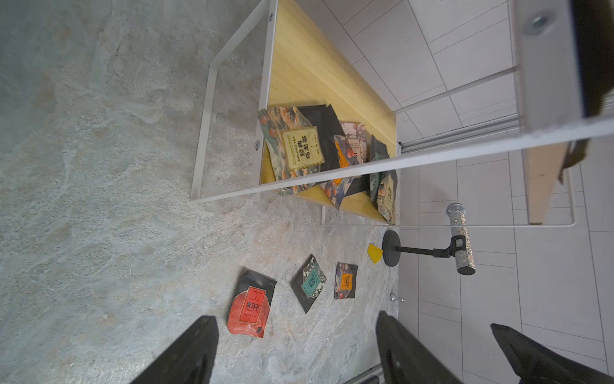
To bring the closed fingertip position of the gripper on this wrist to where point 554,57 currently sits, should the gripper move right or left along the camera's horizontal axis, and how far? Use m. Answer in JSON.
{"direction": "right", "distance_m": 0.084}

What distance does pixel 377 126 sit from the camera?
1.123 ft

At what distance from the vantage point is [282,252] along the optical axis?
1.318ft

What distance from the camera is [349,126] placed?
0.28 meters

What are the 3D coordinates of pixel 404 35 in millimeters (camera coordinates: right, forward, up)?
(234, 475, 346)

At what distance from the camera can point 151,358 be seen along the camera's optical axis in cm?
25.4

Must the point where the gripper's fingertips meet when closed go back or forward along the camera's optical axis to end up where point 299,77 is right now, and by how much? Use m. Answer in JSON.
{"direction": "forward", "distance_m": 0.130}

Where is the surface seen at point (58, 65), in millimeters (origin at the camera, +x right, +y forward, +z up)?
(-242, 216, 130)

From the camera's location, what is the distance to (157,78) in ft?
0.91

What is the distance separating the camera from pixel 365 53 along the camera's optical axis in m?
0.52

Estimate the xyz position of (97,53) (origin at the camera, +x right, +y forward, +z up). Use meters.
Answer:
(-0.222, 0.238, 0.154)

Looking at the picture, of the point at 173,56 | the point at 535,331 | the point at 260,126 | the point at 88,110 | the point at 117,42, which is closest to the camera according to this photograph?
the point at 260,126

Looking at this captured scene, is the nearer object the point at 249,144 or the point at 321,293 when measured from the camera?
the point at 249,144

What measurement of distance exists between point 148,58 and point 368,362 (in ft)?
2.50

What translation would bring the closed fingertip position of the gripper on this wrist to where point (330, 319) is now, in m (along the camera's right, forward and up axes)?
(0.073, 0.391, -0.198)

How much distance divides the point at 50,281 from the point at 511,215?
95.3 centimetres

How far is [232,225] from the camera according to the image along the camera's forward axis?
335mm

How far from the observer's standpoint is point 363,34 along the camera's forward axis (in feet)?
1.58

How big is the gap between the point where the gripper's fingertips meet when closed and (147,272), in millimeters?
244

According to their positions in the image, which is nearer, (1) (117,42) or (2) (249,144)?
(1) (117,42)

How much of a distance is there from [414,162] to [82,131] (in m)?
0.31

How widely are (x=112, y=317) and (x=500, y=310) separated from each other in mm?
874

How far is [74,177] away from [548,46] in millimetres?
347

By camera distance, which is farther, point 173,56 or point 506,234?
point 506,234

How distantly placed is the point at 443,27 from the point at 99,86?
60.6cm

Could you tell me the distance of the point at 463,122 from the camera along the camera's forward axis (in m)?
0.68

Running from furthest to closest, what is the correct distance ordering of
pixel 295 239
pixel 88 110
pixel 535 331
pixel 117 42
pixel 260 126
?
pixel 535 331 → pixel 295 239 → pixel 117 42 → pixel 88 110 → pixel 260 126
